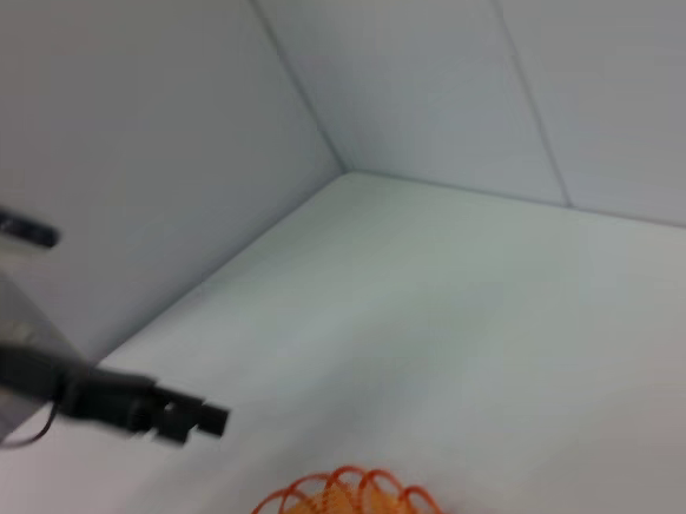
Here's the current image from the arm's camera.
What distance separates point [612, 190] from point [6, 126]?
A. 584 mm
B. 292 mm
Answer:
A
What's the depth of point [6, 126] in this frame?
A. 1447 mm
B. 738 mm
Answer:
B
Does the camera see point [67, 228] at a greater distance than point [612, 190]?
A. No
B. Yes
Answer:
B
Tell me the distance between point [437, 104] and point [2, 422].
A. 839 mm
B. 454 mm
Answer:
A
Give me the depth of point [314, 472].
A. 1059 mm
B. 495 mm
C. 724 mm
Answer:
B
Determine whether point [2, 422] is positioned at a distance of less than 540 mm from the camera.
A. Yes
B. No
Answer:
B
